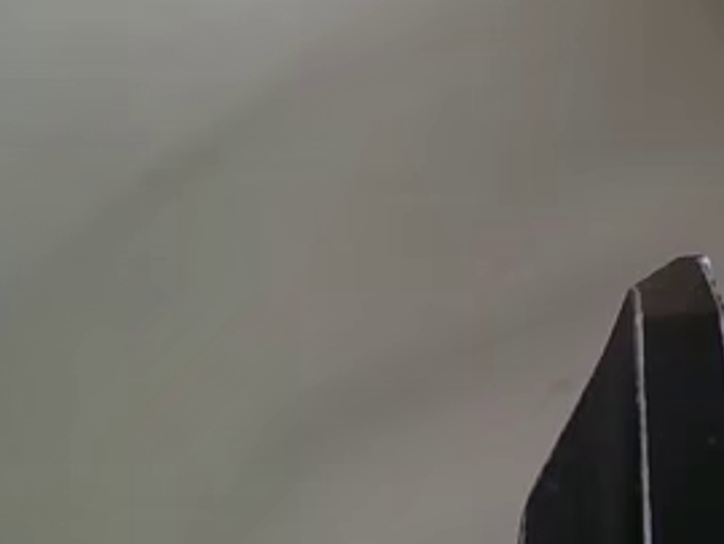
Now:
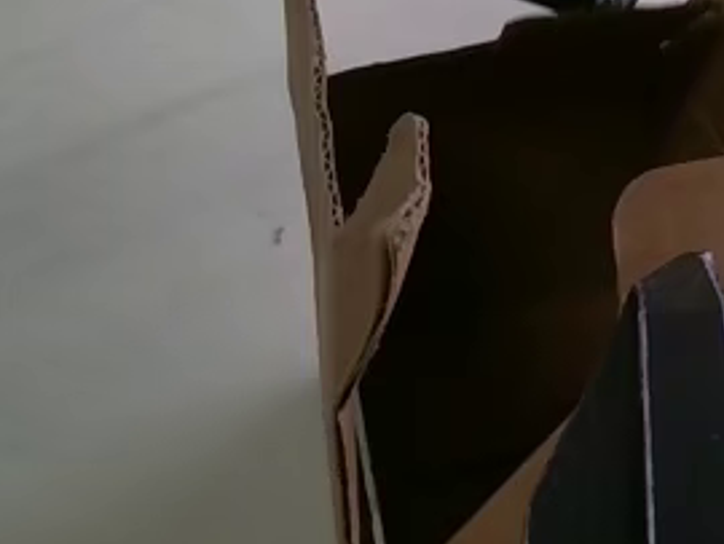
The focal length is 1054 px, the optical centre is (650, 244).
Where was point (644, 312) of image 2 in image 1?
on the gripper
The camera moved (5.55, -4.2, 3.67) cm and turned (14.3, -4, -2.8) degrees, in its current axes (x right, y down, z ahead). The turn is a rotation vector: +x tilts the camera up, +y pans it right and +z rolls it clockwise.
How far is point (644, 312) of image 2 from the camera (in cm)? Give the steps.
In image 1: it moves with the camera, so can't triangulate
Depth ≈ 7.8 cm
